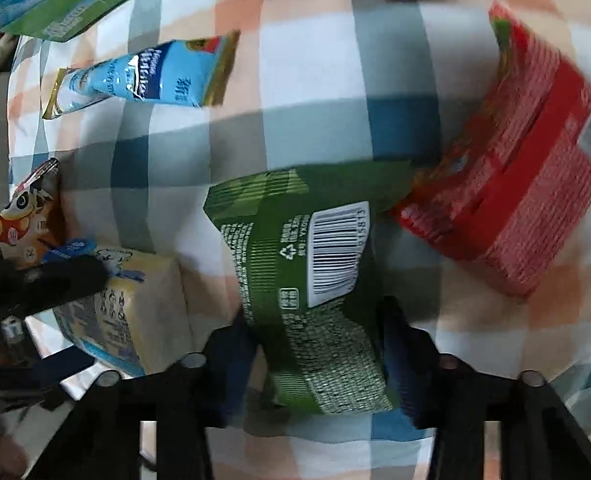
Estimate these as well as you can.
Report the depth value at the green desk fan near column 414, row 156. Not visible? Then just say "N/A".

N/A

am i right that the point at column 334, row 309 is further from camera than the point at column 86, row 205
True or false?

false

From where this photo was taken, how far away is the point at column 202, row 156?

Close to 14.9 centimetres.

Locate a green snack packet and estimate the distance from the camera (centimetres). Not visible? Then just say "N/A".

column 306, row 285, 9.6 centimetres

